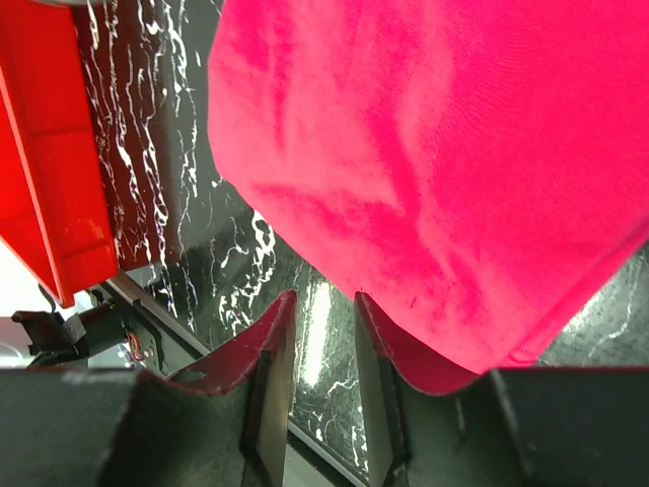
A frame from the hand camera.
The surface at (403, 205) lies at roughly 0.20 meters from the camera.
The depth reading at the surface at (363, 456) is 0.32 meters.
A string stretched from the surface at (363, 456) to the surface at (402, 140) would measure 0.26 meters.
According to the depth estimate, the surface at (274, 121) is 0.23 meters from the camera.
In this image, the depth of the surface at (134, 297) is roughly 0.53 meters.
